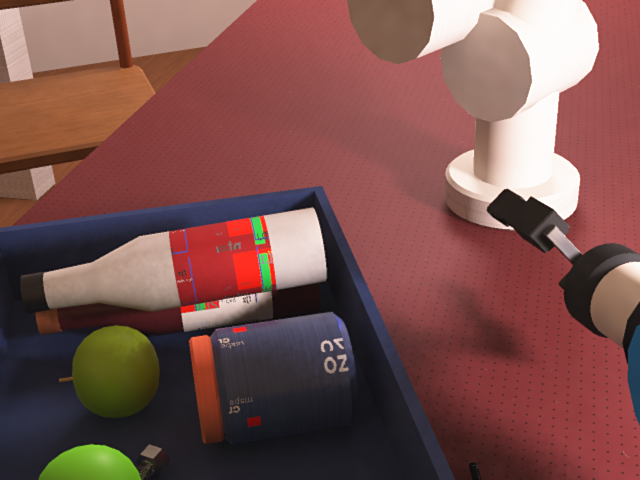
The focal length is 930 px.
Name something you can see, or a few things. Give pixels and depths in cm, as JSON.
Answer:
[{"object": "bottle", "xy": [190, 266], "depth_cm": 70.1}]

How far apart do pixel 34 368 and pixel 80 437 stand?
0.335ft

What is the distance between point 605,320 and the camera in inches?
23.19

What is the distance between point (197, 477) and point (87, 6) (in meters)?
3.028

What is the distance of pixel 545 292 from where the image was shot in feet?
2.702

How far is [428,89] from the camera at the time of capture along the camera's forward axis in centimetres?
126.3

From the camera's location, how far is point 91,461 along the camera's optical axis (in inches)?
21.90

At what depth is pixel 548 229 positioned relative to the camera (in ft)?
2.034

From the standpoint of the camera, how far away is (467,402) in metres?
0.700

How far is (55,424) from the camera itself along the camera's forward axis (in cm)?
69.5

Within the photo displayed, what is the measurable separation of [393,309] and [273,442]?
0.194 metres

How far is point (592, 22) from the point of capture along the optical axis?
885mm

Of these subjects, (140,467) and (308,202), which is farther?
(308,202)

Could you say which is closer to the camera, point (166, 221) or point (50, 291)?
point (50, 291)

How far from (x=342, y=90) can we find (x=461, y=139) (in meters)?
0.227

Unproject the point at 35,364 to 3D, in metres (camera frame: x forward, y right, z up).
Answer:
(0.761, -0.233, -0.102)

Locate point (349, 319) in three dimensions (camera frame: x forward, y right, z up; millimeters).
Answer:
(758, 24, -65)

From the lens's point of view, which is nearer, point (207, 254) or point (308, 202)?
point (207, 254)
